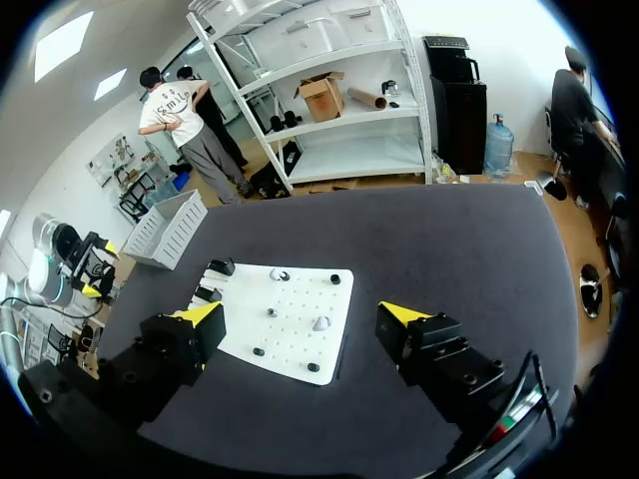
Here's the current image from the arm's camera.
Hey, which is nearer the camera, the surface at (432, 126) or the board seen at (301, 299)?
The board seen at (301, 299).
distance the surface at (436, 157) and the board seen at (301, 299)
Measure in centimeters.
147 cm.
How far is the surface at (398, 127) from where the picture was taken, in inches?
60 in.
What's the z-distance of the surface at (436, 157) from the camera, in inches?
49 in.
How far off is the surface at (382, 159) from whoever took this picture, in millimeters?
1441 mm.
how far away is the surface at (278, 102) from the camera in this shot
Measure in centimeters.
156 cm.
